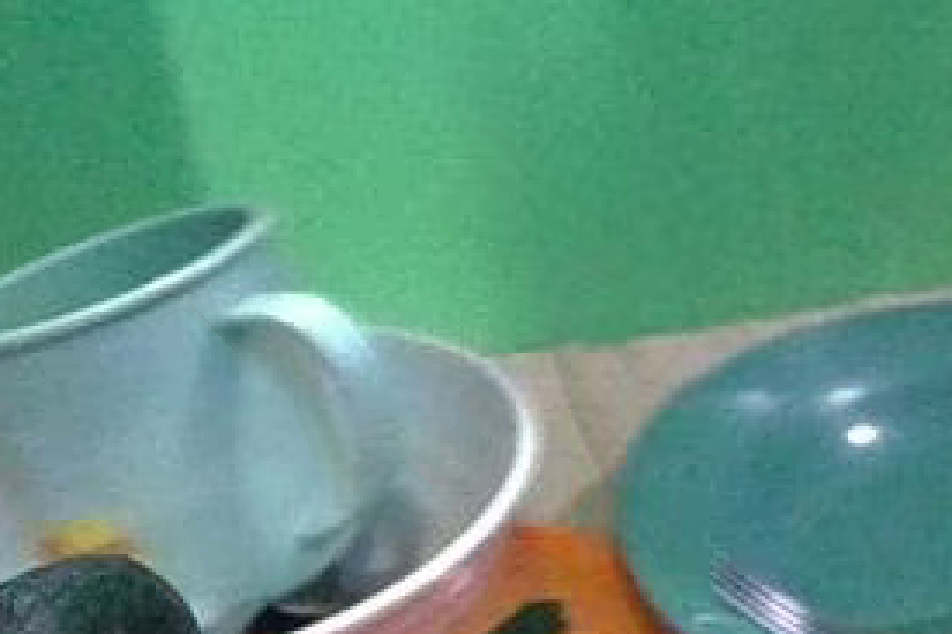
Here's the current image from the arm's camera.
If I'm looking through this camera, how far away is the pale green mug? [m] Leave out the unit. 0.298
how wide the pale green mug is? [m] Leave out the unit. 0.085
